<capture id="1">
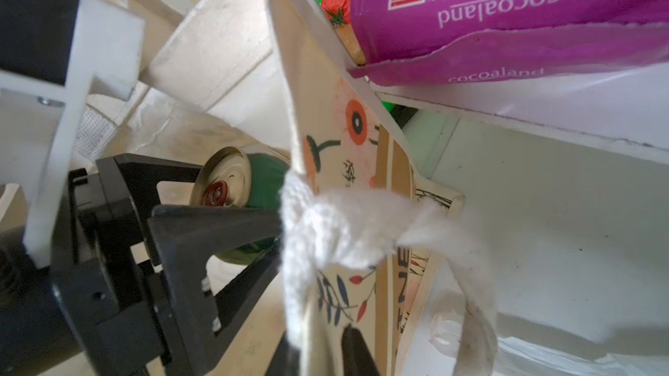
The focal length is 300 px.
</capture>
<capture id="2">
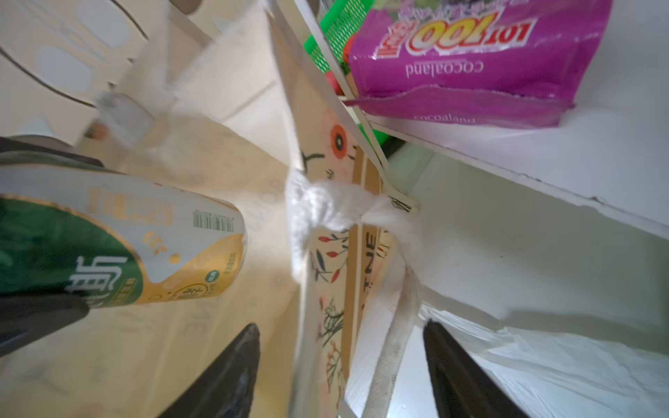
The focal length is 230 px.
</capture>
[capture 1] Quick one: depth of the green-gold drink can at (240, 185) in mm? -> Measured from the camera, the green-gold drink can at (240, 185) is 166 mm away.
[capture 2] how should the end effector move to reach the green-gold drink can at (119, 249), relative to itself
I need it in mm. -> In gripper coordinates, the offset from the fingertips to the green-gold drink can at (119, 249) is 105 mm left, 19 mm up and 29 mm forward.
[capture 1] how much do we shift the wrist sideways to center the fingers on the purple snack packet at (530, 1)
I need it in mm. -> Measured sideways from the fingers, the position of the purple snack packet at (530, 1) is 81 mm right.
